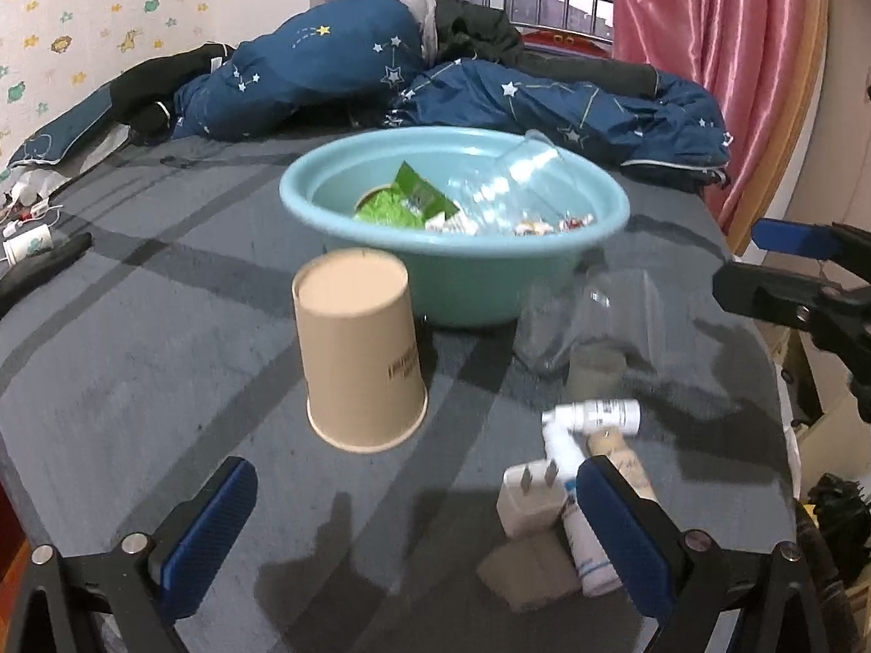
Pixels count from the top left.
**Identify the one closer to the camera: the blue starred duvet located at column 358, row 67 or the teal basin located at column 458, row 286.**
The teal basin is in front.

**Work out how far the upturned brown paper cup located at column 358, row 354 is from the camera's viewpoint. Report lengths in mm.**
I'd say 165 millimeters.

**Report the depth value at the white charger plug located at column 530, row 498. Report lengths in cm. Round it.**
I'd say 16 centimeters.

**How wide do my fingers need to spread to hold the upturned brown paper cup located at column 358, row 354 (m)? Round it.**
The upturned brown paper cup located at column 358, row 354: about 0.06 meters.

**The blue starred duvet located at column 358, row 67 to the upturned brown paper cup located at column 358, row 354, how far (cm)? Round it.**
The distance is about 64 centimeters.

